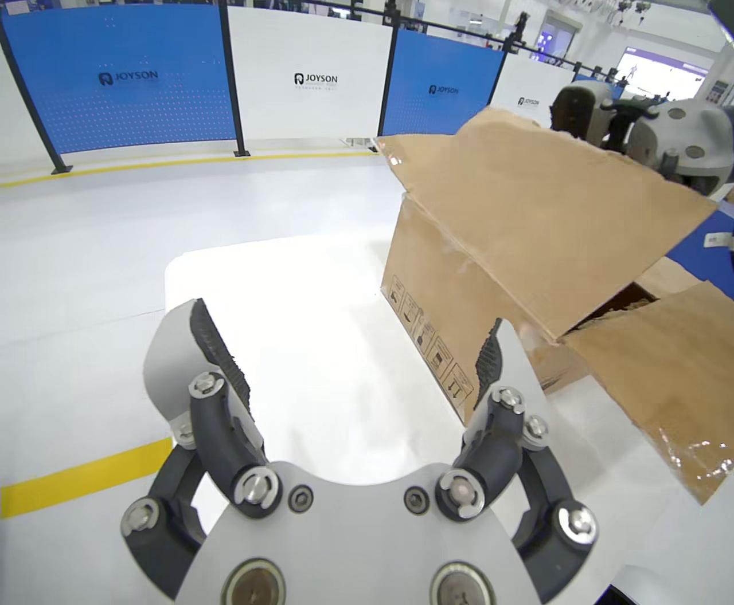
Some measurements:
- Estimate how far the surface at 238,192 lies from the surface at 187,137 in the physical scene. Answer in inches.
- I get 34.9 in.
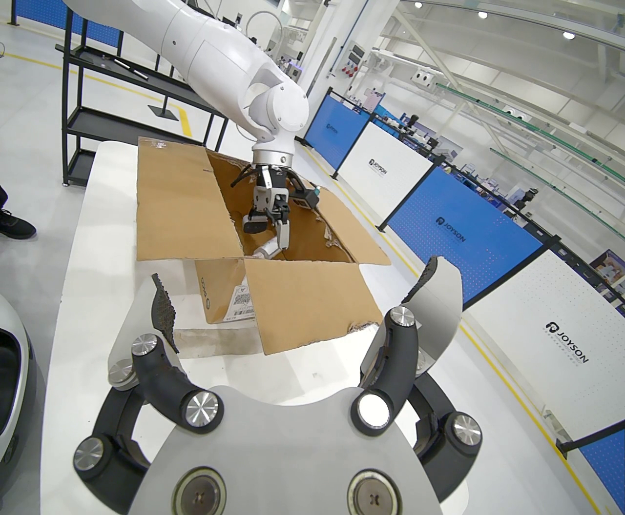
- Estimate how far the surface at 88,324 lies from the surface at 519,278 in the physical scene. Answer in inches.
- I get 121.5 in.
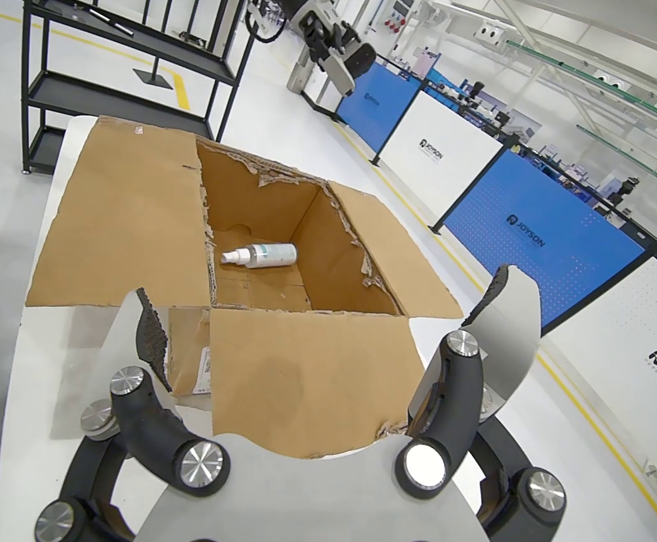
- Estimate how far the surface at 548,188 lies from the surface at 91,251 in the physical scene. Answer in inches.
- I get 128.2 in.
